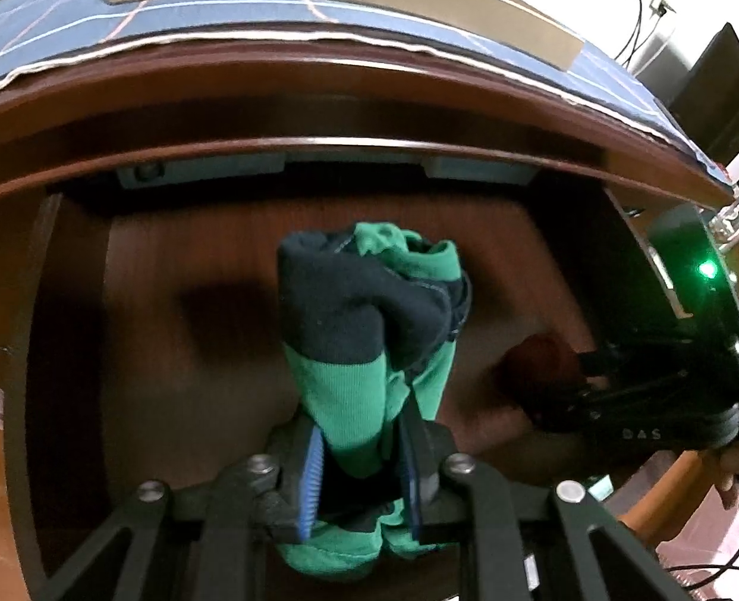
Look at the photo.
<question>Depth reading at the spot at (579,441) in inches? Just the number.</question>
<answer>8.8</answer>
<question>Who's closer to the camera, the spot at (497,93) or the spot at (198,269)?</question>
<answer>spot at (497,93)</answer>
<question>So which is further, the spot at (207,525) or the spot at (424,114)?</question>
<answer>spot at (424,114)</answer>
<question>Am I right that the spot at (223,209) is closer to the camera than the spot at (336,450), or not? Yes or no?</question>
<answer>No</answer>
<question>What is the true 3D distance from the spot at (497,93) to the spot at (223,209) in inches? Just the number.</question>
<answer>7.7</answer>
